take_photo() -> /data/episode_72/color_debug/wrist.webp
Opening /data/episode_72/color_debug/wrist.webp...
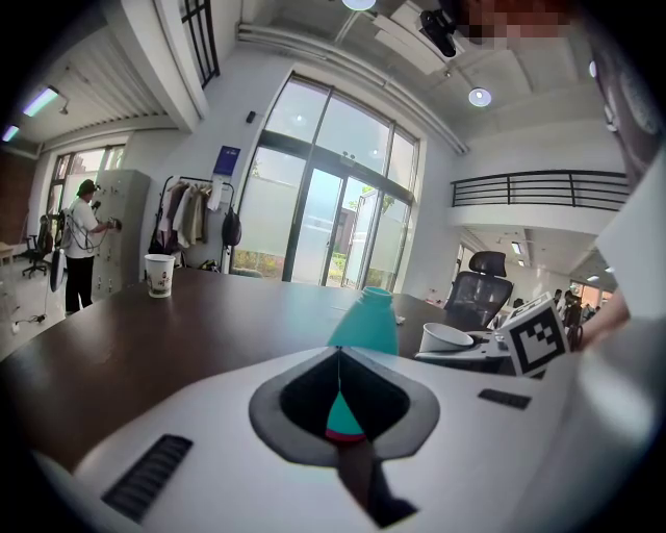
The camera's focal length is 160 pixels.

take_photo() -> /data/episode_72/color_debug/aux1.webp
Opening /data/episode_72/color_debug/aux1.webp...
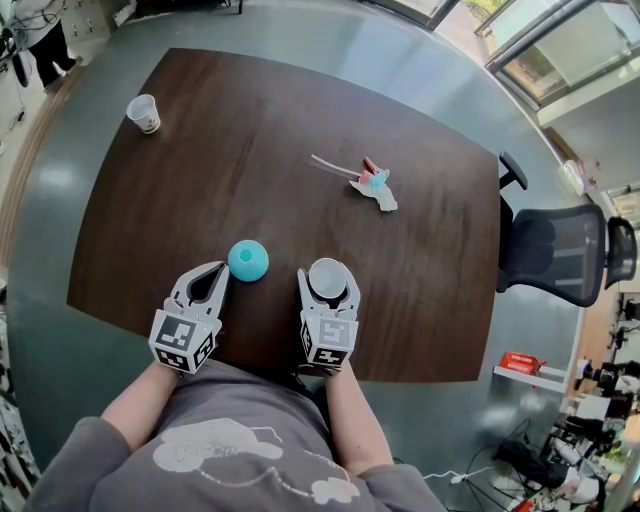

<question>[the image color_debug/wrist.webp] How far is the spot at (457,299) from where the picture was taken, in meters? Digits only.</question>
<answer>1.11</answer>
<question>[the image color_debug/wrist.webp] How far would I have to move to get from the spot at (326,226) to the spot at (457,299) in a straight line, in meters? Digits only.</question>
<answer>2.29</answer>
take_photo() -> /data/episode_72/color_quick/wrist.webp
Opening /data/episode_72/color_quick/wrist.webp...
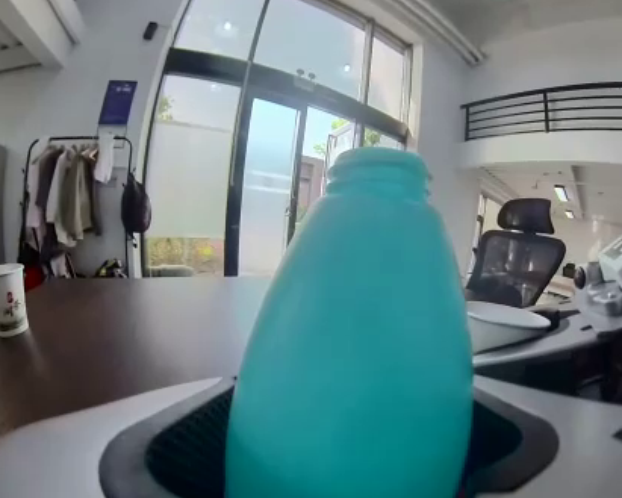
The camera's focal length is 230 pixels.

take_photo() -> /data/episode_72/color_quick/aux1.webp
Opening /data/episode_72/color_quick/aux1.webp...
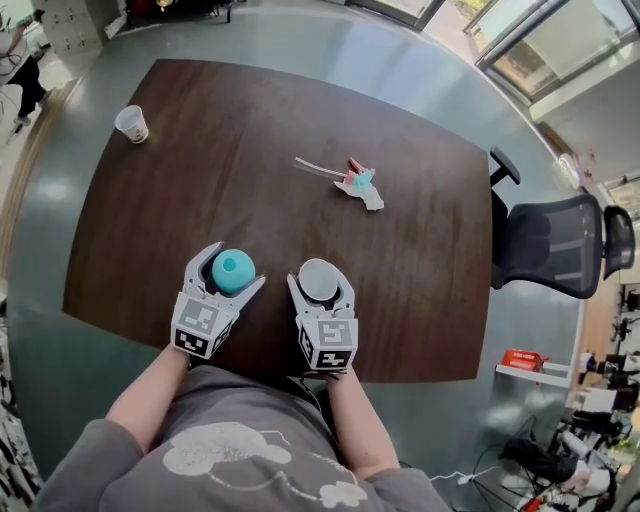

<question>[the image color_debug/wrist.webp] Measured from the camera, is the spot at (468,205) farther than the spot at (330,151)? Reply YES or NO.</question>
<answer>YES.</answer>
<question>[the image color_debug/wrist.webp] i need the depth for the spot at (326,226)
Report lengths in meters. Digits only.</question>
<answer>2.79</answer>
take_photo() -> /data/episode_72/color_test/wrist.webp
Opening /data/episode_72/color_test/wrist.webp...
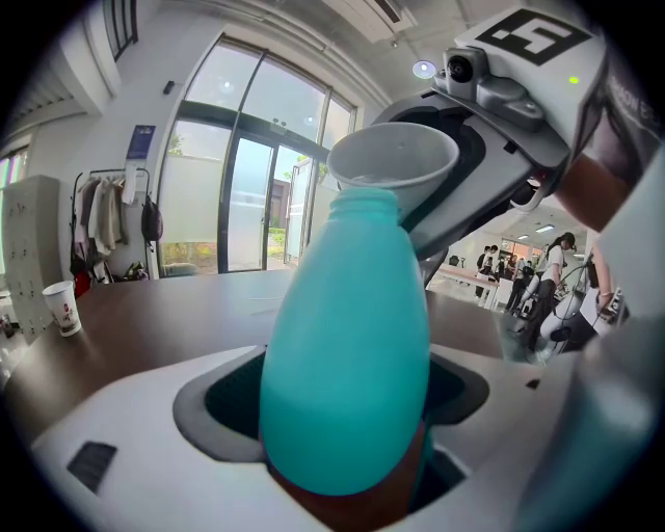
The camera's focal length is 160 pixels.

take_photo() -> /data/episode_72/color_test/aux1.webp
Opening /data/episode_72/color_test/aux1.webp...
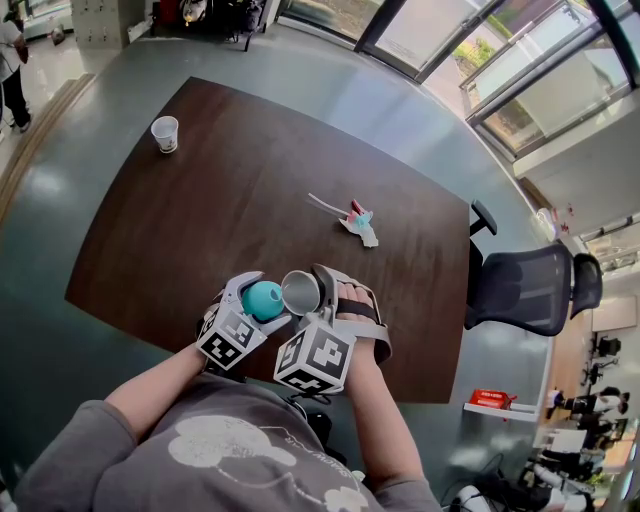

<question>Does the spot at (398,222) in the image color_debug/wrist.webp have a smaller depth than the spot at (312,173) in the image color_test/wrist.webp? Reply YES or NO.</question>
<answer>NO.</answer>
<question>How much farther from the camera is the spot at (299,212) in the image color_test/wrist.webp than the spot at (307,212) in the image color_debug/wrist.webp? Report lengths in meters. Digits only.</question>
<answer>0.41</answer>
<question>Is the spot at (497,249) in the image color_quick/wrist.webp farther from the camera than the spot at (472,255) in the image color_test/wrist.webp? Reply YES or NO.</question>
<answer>NO.</answer>
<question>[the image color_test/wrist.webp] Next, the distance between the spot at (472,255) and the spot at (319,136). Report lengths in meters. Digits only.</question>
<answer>5.18</answer>
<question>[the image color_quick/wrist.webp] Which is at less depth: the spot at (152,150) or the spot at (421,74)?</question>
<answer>spot at (152,150)</answer>
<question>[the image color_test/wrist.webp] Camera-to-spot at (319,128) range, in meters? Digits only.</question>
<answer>2.55</answer>
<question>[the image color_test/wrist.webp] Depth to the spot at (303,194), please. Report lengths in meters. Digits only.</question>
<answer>2.92</answer>
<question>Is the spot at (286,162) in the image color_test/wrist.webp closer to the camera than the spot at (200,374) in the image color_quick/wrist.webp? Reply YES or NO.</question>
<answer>NO.</answer>
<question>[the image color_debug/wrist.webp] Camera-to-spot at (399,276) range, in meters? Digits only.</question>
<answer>3.45</answer>
